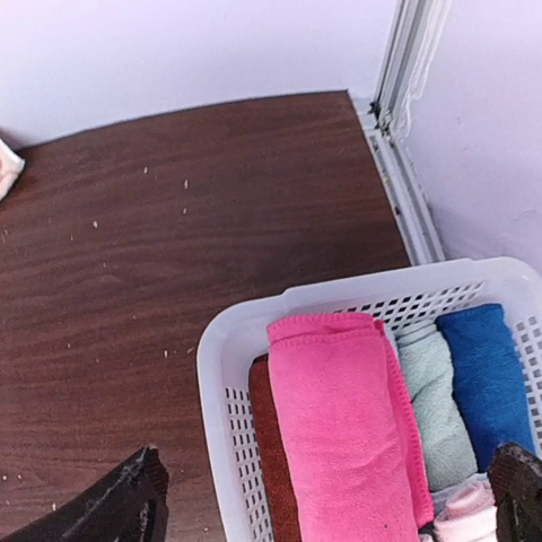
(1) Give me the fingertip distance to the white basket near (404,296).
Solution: About 18.6 cm.
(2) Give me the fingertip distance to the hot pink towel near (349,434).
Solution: About 10.7 cm.
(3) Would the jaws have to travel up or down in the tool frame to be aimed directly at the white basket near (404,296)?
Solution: Down.
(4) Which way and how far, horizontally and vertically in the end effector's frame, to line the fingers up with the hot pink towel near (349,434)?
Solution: Right 1.2 cm / down 7.2 cm.
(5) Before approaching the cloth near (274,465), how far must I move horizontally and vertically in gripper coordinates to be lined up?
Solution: Left 3.5 cm / down 13.0 cm.
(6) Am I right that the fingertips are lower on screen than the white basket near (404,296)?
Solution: Yes.
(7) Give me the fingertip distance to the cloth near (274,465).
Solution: About 16.7 cm.
